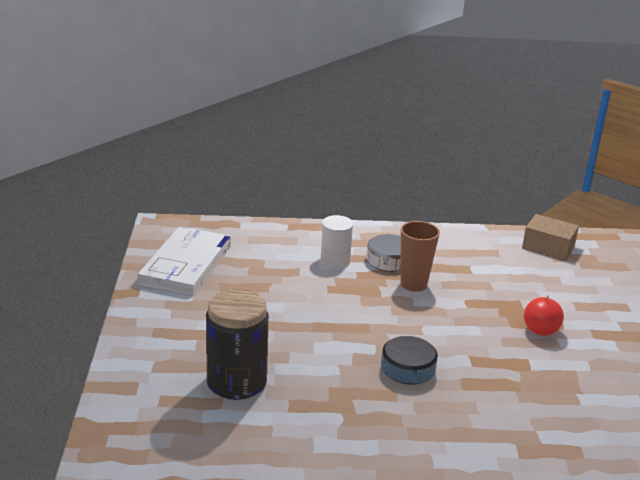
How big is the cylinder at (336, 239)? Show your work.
Physical size ≈ 9.4 cm
Edge pixels: (335, 268), (338, 216)
Apparent size = √((338 − 335)² + (268 − 216)²) = 52 px
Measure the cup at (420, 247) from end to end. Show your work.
Physical size ≈ 12.1 cm
Edge pixels: (420, 221), (420, 290)
Apparent size = 290 − 221 = 69 px
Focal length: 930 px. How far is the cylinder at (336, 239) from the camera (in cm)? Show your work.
Distance from the camera = focal length × physical size ÷ apparent size = 930 × 9.4 ÷ 52 = 168.1 cm
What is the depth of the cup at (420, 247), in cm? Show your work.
Distance from the camera = focal length × physical size ÷ apparent size = 930 × 12.1 ÷ 69 = 163.1 cm
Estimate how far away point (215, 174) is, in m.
4.15
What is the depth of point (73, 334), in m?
3.06
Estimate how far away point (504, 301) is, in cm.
161.6
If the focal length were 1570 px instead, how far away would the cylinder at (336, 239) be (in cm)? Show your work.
Distance from the camera = focal length × physical size ÷ apparent size = 1570 × 9.4 ÷ 52 = 283.8 cm
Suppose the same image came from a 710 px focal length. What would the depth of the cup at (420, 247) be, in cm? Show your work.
Distance from the camera = focal length × physical size ÷ apparent size = 710 × 12.1 ÷ 69 = 124.5 cm
